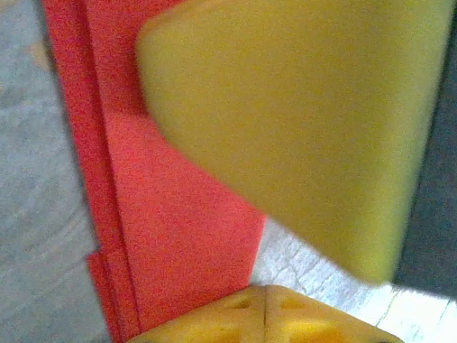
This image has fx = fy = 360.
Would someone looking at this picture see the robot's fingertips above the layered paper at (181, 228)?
no
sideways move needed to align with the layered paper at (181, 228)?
0.016 meters left
